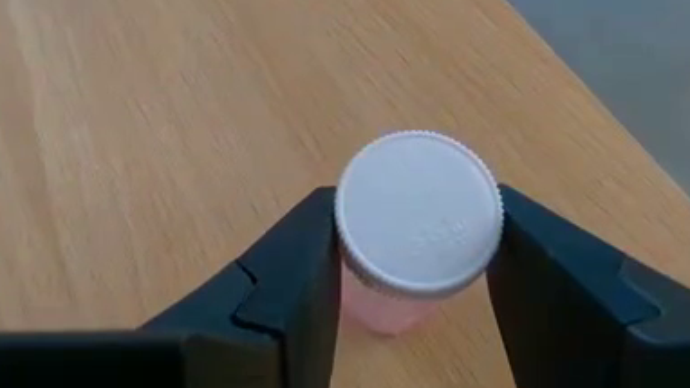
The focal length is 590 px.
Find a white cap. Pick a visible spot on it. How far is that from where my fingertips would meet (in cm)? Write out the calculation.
Where the fingertips would meet: at (417, 209), depth: about 10.9 cm
White cap: at (418, 195), depth: about 9.0 cm
Forward = object depth - fingertip depth = 9.0 - 10.9 = -1.9 cm
Right of the fingertips: about -0.2 cm
Down from the fingertips: about -0.5 cm
Straight-line distance = sqrt(forward^2 + right^2 + down^2) = sqrt((-1.9)^2 + (-0.2)^2 + (-0.5)^2) = 2.0 cm
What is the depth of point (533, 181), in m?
0.156
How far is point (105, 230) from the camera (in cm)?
14.7
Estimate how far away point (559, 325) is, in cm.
7.2
